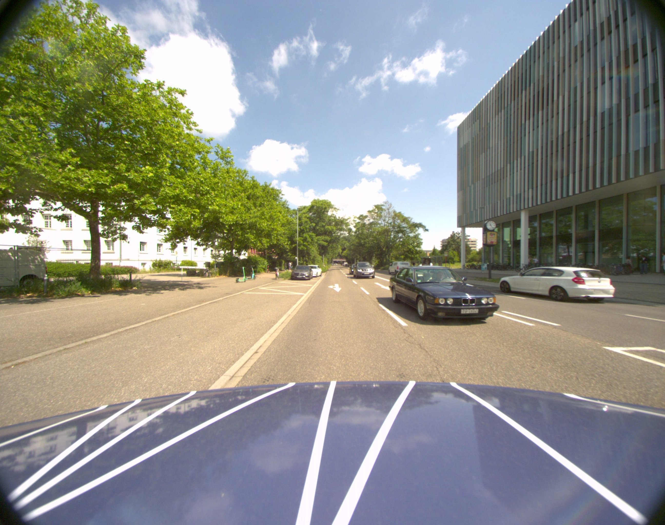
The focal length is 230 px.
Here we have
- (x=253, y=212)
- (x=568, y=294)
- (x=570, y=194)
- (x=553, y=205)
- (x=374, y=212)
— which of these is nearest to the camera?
(x=568, y=294)

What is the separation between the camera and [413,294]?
6720 mm

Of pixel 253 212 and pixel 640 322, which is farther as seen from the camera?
pixel 253 212

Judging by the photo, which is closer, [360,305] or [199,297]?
[360,305]

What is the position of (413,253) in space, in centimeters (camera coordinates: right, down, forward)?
(2352, -352, 6883)

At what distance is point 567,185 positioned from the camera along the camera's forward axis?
958 inches

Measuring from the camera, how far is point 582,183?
2254cm

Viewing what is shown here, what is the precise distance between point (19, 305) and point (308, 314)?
9.79m

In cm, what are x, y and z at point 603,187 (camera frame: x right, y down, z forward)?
(2434, -700, 2112)

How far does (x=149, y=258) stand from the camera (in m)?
32.0

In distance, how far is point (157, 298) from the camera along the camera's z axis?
1018 centimetres

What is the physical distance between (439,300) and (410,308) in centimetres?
120

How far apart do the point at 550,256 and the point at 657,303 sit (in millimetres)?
26851

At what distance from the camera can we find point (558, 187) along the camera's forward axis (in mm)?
24877

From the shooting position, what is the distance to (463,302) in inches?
233

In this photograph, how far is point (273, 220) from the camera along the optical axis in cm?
2317

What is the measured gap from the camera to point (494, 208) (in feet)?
115

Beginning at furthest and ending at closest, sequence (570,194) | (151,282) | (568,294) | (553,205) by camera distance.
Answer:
(553,205), (570,194), (151,282), (568,294)

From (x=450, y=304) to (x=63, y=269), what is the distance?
96.9 ft

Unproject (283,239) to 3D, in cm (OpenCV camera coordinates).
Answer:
(-732, -377, 3423)

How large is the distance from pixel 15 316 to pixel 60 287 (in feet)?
12.3

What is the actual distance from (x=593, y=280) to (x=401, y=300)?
714 centimetres
